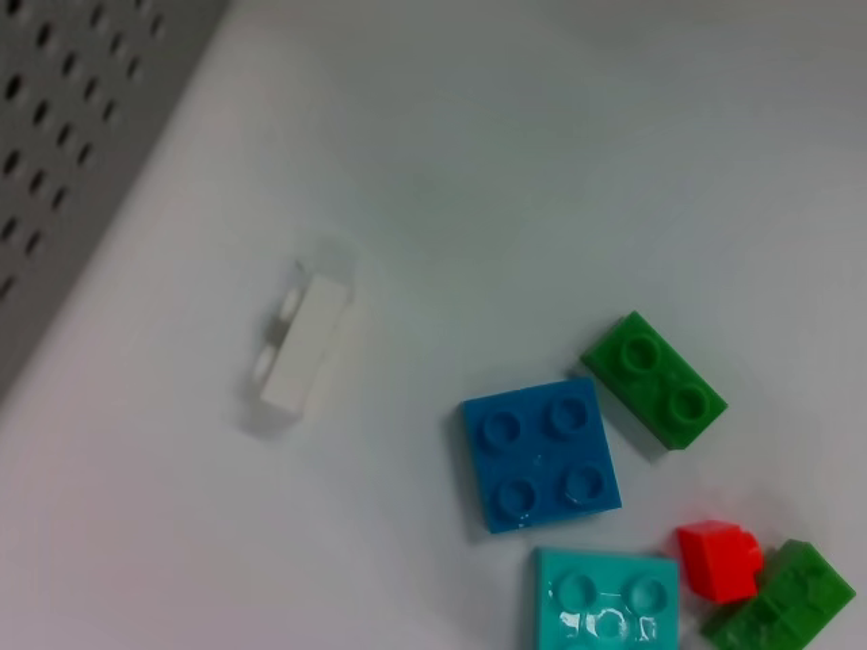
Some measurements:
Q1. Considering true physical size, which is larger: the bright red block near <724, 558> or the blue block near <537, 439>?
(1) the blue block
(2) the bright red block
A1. 1

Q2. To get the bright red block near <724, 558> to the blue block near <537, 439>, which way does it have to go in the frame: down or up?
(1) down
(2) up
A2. 2

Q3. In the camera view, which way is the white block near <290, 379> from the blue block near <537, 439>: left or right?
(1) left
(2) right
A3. 1

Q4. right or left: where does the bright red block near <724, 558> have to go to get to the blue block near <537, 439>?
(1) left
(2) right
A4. 1

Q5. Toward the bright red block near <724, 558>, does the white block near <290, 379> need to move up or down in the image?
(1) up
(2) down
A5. 2

